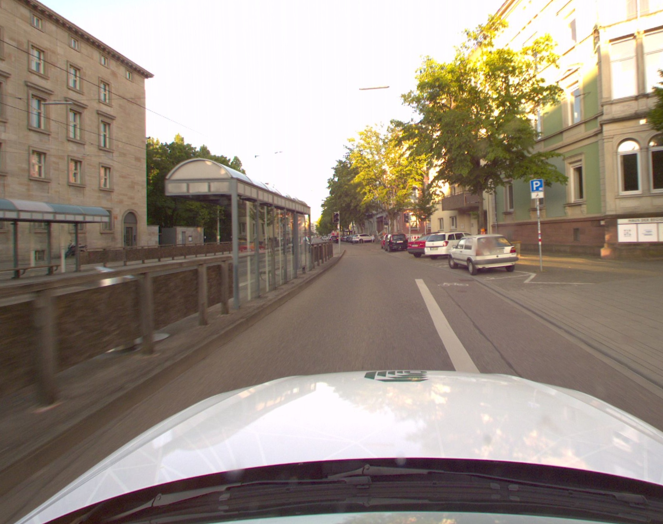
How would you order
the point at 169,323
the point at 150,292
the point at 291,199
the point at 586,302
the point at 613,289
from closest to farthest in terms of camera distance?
the point at 150,292, the point at 169,323, the point at 586,302, the point at 613,289, the point at 291,199

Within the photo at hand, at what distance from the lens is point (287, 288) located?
10.7 metres

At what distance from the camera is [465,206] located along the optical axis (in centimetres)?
2797

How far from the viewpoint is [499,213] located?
25342mm

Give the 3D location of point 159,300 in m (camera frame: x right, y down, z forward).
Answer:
(-2.18, 0.47, 5.50)

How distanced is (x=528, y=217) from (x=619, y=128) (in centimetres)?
867

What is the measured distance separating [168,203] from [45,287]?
2125 inches

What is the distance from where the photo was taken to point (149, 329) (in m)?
5.07

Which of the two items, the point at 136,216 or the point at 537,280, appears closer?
the point at 537,280

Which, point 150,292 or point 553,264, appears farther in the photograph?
point 553,264

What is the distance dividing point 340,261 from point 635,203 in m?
15.1

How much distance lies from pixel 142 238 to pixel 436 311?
44693mm

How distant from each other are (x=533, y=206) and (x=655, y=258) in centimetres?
874

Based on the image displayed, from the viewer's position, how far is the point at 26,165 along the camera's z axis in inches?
1293

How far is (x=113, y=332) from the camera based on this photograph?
182 inches

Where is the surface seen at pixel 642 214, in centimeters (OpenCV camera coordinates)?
(1226, -176, 1317)

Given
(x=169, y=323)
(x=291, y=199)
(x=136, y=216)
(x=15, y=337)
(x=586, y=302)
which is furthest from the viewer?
(x=136, y=216)

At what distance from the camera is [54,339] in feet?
12.4

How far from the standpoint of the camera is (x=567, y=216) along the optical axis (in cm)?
1796

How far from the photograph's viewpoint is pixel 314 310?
813cm

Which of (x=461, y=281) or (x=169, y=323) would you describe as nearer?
(x=169, y=323)

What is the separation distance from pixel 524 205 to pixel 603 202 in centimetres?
669

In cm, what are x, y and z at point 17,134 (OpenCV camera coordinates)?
(-2318, -965, 3203)
